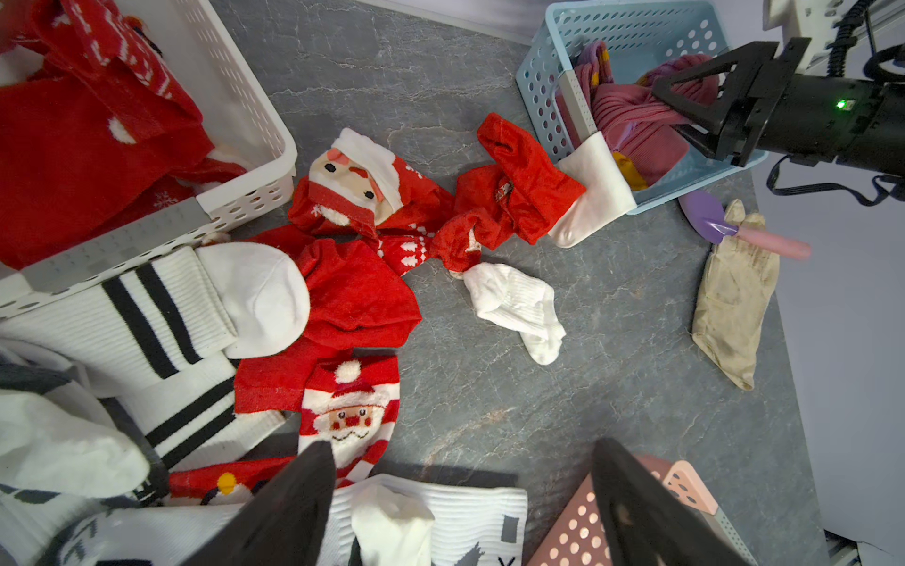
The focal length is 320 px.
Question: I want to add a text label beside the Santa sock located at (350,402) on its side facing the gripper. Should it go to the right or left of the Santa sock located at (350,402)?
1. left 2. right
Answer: 2

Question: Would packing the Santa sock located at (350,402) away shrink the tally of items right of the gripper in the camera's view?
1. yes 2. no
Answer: 2

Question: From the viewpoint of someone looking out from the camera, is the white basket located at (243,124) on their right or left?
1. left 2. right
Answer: 1

